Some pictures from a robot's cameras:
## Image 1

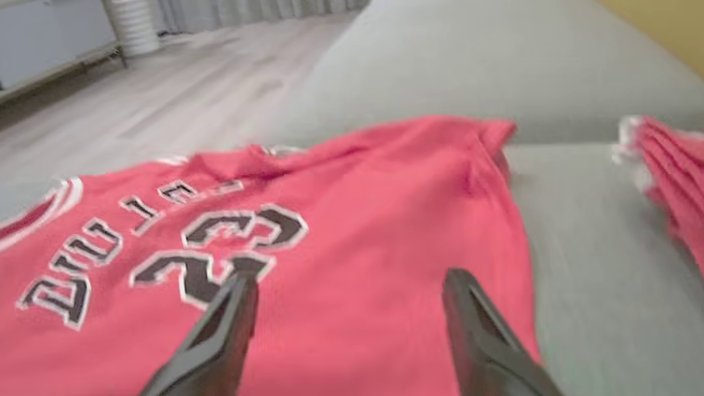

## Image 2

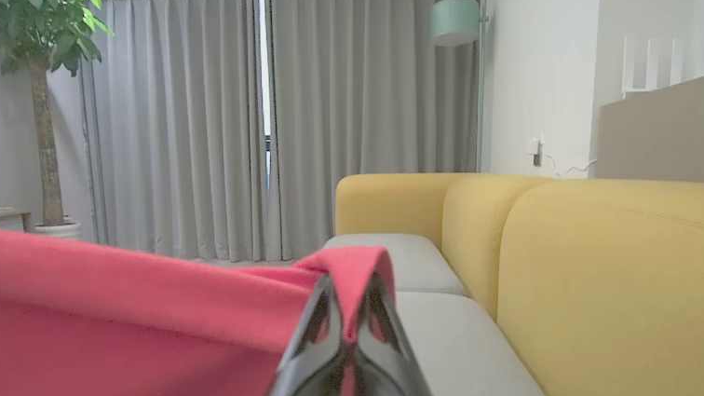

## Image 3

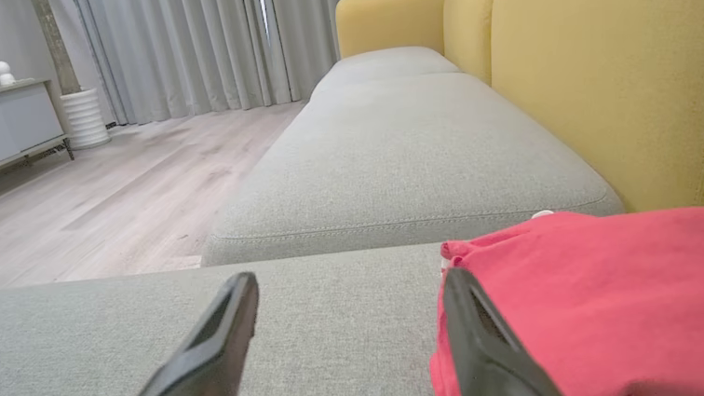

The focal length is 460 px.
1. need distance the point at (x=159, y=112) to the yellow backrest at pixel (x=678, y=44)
381.4 cm
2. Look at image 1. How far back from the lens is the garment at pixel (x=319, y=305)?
I'd say 19.6 cm.
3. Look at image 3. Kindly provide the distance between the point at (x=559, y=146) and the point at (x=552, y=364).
The distance is about 60.1 cm.
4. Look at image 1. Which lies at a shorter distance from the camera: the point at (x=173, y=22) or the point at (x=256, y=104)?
That's the point at (x=256, y=104).
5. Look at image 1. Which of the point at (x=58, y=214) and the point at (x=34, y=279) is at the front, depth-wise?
the point at (x=34, y=279)
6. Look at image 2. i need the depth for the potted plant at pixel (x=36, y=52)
Estimated at 280.9 cm.
